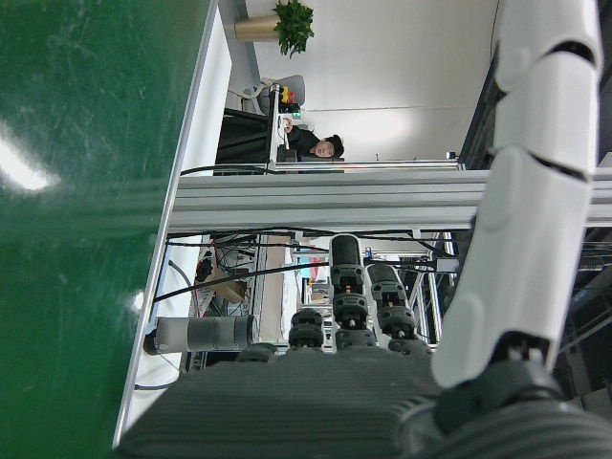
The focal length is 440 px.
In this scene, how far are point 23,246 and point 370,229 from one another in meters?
0.364

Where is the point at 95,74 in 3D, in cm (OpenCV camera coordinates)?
(-10.9, -8.2, 22.7)

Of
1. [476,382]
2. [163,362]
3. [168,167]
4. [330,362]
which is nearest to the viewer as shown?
[476,382]

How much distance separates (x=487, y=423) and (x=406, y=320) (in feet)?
0.509

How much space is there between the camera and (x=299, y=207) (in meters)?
0.490

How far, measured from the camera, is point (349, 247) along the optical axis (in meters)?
0.236

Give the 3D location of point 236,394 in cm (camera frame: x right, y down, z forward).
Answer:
(-1.4, 3.2, 8.7)

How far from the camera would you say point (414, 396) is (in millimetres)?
86

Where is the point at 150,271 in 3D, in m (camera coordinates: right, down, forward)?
(-0.106, 0.026, 0.299)

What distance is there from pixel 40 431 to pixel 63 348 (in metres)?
0.035

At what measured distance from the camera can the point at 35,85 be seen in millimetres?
183

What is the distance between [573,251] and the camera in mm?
71

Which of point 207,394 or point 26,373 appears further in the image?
point 26,373

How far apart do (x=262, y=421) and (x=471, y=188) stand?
0.445 metres

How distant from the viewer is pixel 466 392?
72 mm

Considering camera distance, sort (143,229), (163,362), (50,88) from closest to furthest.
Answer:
(50,88), (143,229), (163,362)

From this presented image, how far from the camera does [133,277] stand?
0.898ft

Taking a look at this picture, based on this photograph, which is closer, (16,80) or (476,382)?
(476,382)

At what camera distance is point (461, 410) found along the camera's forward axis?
0.071 meters

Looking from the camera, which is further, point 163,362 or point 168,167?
point 163,362

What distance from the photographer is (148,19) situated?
0.969 ft

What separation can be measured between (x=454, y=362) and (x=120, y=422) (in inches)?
9.34
